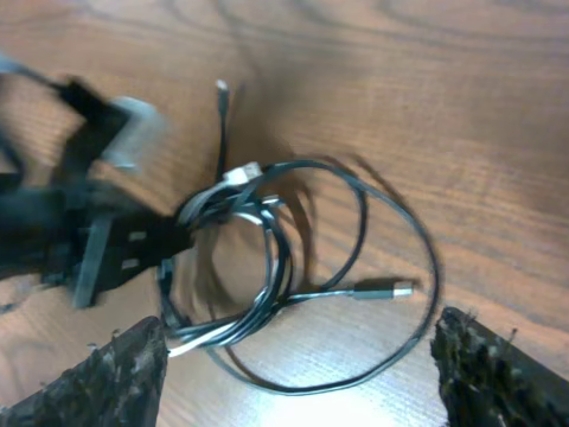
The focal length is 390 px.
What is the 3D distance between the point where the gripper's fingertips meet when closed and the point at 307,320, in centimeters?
20.7

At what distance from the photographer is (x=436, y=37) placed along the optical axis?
0.303 metres

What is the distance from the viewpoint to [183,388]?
0.333 m

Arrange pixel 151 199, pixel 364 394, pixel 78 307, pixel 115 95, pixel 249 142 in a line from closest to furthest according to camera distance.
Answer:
pixel 78 307, pixel 364 394, pixel 249 142, pixel 151 199, pixel 115 95

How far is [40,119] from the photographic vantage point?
55.6 cm

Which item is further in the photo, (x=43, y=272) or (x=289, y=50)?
(x=289, y=50)

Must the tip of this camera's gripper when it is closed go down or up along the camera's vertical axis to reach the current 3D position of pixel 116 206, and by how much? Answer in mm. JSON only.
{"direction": "up", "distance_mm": 38}

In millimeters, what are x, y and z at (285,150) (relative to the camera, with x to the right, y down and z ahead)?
(1, -57, 344)

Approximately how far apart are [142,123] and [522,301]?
262 mm

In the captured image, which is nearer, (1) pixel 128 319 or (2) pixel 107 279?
(2) pixel 107 279

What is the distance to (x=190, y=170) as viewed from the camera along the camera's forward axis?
1.289ft

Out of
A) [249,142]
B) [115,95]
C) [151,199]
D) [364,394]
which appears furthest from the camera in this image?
[115,95]

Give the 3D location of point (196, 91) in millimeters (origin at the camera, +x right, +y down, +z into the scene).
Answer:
(-96, -132, 418)

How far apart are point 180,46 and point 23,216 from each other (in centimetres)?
30.6

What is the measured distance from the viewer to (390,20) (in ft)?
1.073

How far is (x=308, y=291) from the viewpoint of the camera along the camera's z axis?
30.1 cm

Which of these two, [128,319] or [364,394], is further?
[128,319]

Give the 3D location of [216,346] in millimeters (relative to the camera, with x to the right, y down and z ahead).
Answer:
(-58, 113, 328)

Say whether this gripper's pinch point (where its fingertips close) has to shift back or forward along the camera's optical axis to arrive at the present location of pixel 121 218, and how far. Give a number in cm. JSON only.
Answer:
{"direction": "forward", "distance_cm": 14.3}

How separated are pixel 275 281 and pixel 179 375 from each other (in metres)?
0.128

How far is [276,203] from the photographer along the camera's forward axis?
32.3cm

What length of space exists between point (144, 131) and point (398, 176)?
18.4cm

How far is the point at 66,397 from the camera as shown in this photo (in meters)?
0.062

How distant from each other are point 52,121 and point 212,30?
278mm

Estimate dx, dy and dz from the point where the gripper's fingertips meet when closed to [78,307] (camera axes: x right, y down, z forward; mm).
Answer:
(-123, 22, 134)

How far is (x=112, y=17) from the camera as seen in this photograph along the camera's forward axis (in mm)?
537
